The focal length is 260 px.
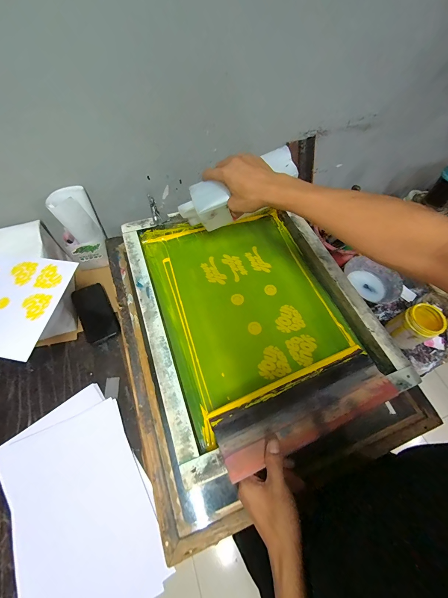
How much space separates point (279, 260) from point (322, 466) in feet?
1.317

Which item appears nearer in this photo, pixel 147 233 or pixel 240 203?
pixel 240 203

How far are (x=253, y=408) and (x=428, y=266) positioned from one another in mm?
287

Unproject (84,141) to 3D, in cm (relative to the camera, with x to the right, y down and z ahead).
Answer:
(-32.9, -37.0, 60.6)

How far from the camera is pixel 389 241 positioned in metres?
0.316

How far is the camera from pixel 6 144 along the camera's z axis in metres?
0.560

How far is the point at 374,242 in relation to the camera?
328mm

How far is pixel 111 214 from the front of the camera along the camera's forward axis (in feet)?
2.267

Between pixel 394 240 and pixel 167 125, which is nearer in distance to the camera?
pixel 394 240

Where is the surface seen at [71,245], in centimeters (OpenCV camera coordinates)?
(-38.8, -13.5, 65.5)

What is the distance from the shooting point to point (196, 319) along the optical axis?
0.500m

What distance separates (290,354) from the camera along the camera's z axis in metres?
0.476

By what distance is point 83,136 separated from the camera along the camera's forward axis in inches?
23.69

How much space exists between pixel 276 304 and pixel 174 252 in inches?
10.04

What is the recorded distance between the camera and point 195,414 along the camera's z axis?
1.349ft

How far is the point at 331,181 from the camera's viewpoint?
86.0cm

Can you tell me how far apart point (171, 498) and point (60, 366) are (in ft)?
1.337

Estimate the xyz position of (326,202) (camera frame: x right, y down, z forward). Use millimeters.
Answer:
(139, -130, 348)

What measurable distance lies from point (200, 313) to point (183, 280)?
0.086 m

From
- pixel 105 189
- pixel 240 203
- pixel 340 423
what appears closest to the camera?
pixel 340 423

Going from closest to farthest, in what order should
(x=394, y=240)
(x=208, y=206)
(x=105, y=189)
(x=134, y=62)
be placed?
(x=394, y=240), (x=208, y=206), (x=134, y=62), (x=105, y=189)

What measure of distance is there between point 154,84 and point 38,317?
55.3 centimetres

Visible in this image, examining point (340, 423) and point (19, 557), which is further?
point (19, 557)
